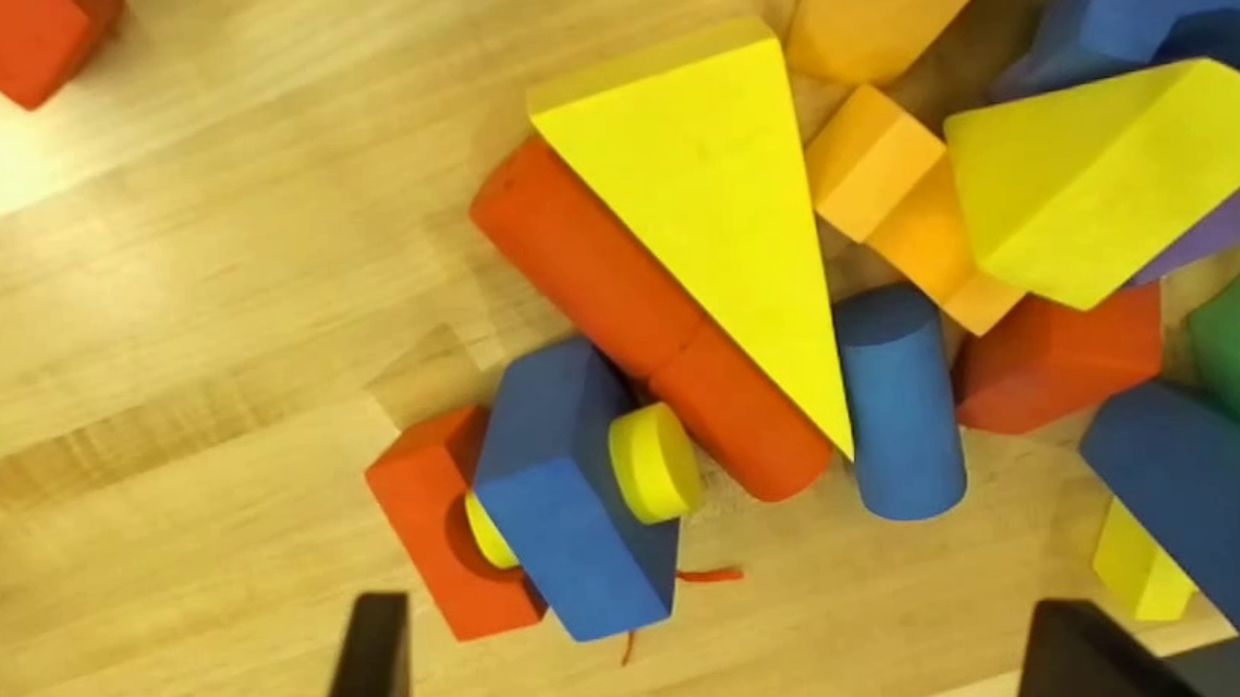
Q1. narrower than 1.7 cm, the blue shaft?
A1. No

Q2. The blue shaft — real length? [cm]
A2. 8.4 cm

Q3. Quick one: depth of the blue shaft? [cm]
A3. 38.3 cm

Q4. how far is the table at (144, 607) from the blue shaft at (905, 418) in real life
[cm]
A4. 31.7 cm

